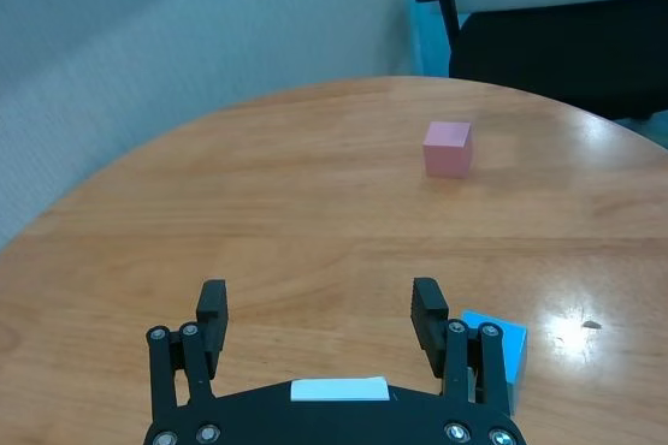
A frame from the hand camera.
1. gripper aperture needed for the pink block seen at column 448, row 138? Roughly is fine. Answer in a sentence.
Side to side, the width of the pink block seen at column 448, row 138 is about 0.04 m.
